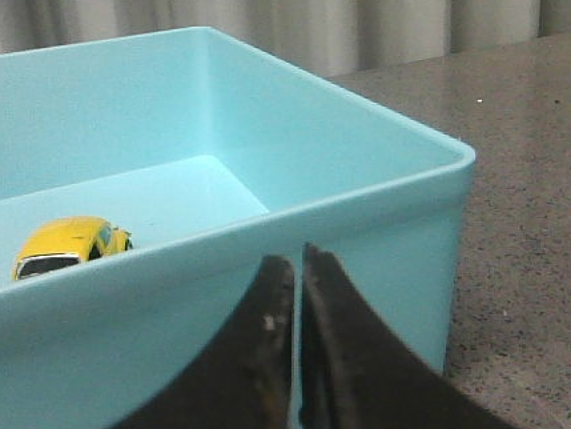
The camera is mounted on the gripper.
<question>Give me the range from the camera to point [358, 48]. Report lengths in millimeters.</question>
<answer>717 mm.</answer>
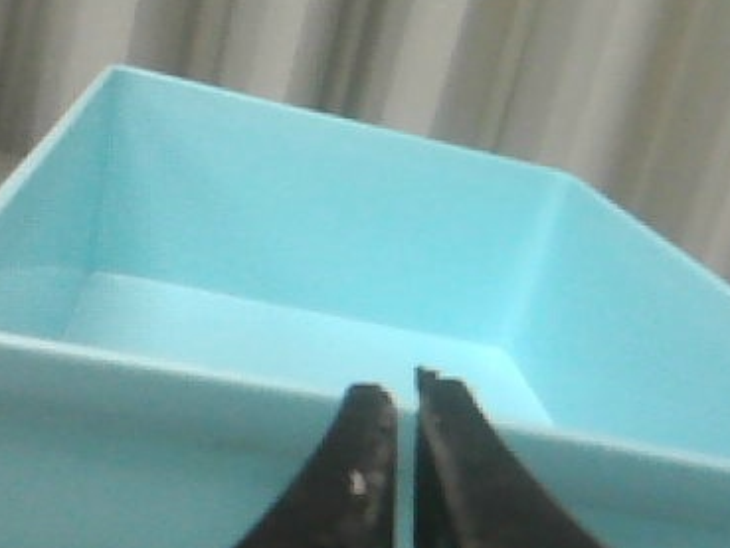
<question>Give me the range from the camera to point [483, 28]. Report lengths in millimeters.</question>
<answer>640 mm.</answer>
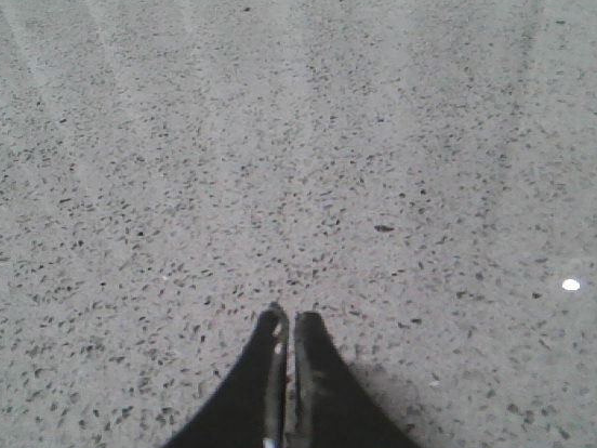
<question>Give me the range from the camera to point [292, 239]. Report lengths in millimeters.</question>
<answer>180 mm.</answer>
